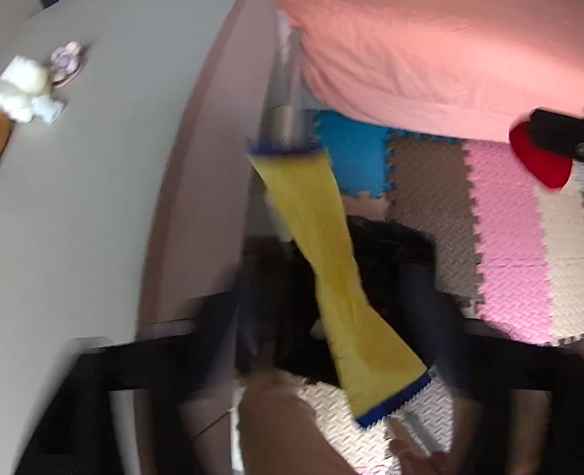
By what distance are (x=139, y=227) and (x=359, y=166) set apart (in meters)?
0.915

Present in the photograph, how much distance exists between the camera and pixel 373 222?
664mm

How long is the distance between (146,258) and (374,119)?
915mm

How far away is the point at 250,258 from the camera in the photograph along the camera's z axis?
0.864 m

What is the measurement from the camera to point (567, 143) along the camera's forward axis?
0.076 meters

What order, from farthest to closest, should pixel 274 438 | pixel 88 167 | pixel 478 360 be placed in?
pixel 274 438, pixel 88 167, pixel 478 360

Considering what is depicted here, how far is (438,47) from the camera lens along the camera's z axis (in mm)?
609

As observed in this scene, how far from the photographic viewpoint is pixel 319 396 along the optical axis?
75.2 centimetres

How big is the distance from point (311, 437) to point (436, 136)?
3.293 ft

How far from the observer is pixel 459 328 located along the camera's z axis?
76 mm

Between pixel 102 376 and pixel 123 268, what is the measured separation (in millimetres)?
77

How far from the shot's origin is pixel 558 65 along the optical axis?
52.3 cm

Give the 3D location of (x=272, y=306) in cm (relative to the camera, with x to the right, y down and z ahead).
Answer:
(-5.6, 19.2, 83.1)

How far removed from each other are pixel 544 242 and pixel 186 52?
114.5 cm

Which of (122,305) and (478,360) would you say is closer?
(478,360)

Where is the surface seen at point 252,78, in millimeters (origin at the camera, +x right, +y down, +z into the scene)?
(-46, -162, 285)

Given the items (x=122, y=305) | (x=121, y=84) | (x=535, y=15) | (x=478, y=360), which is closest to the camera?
(x=478, y=360)

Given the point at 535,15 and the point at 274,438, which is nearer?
the point at 274,438

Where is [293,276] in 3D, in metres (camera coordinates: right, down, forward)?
(0.002, 0.087, 0.679)

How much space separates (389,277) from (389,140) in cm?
48.4

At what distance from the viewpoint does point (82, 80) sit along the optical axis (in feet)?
0.592

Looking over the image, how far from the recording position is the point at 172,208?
152 millimetres

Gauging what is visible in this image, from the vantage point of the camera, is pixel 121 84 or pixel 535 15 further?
pixel 535 15
